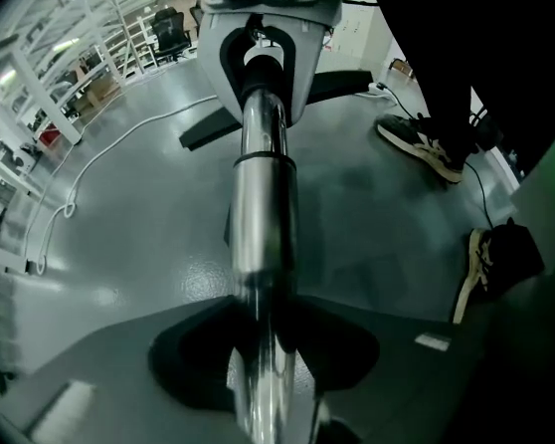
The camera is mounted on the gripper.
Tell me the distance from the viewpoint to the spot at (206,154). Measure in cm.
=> 27.1 centimetres
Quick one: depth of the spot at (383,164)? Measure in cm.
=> 29.4 centimetres
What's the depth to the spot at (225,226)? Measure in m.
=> 0.211 metres
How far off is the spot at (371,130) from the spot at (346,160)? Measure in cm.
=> 18.6 centimetres
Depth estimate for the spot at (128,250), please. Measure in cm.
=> 18.0 centimetres
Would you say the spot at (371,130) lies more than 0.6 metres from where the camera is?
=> no
